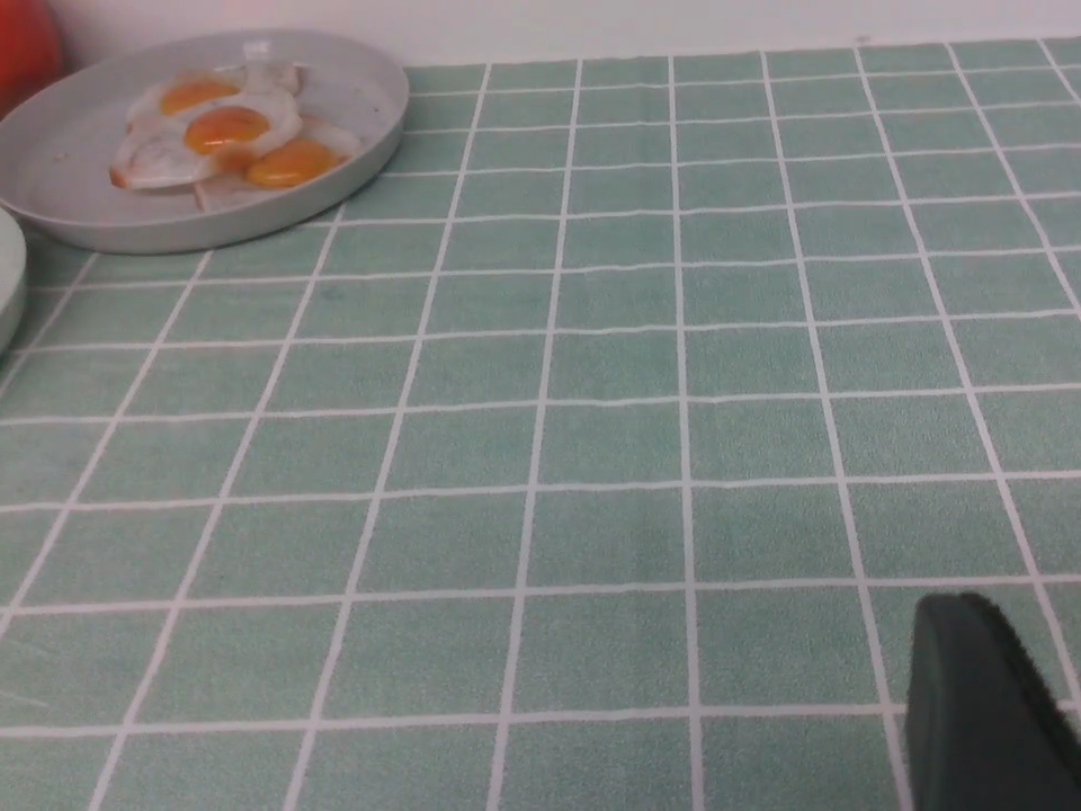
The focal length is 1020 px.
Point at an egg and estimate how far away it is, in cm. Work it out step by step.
Position in the image: (222, 128)
Edge pixels: (112, 164), (298, 116)
Size in the image = √((298 - 112)² + (164 - 116)²) = 192 px
Actual size ≈ 8.4 cm
Distance from the camera = focal length · actual size / size in the image = 1020 · 8.4 / 192 = 44.6 cm
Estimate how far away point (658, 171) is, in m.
0.465
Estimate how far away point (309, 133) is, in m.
0.480
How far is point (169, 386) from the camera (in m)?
0.367
